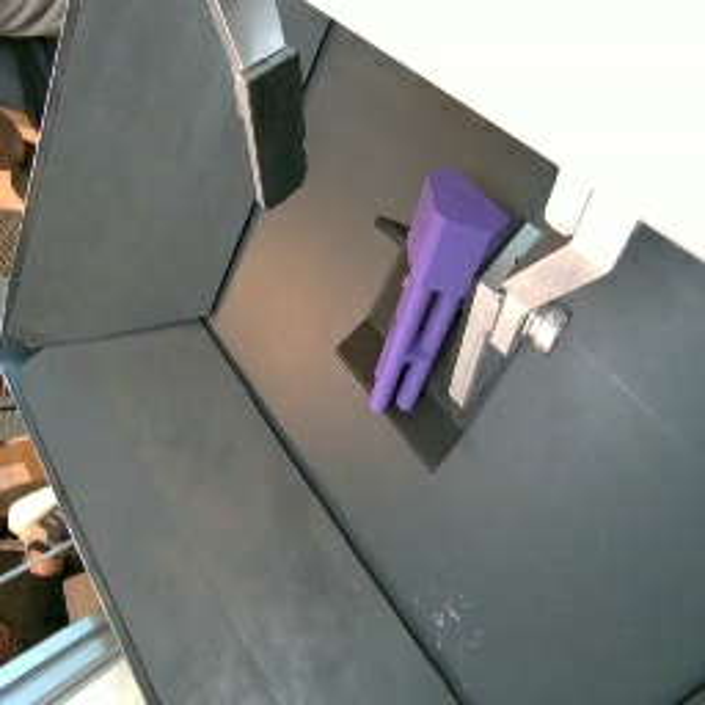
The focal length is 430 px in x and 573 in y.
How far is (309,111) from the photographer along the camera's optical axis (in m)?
0.440

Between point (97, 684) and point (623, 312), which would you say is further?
point (97, 684)

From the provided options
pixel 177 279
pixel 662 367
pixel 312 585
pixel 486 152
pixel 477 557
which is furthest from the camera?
pixel 177 279

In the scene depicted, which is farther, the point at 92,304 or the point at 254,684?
the point at 92,304

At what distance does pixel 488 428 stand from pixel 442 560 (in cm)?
10.5

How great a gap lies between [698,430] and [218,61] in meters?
0.465

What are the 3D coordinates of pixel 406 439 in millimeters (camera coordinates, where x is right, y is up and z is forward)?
(53, -56, 367)

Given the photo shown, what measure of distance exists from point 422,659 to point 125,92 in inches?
19.77

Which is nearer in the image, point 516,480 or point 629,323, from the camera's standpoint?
point 629,323

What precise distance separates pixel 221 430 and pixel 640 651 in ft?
1.331

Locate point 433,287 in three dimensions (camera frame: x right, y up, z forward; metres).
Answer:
(0.058, 0.032, 0.280)

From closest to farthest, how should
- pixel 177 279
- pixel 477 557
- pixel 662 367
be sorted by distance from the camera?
1. pixel 662 367
2. pixel 477 557
3. pixel 177 279

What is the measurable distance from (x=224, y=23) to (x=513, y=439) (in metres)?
0.317

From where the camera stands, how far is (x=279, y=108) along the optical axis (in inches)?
5.54

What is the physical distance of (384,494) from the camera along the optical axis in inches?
16.61

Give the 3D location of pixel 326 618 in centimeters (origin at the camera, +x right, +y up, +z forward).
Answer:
(-1.7, -19.1, 40.9)

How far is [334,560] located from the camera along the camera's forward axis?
1.406 ft

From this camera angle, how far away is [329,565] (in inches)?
16.78

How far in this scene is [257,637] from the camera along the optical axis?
0.403m

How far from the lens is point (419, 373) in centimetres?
34.3

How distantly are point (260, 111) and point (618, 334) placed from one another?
0.293 m

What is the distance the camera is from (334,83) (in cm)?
42.3

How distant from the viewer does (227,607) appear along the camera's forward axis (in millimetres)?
413
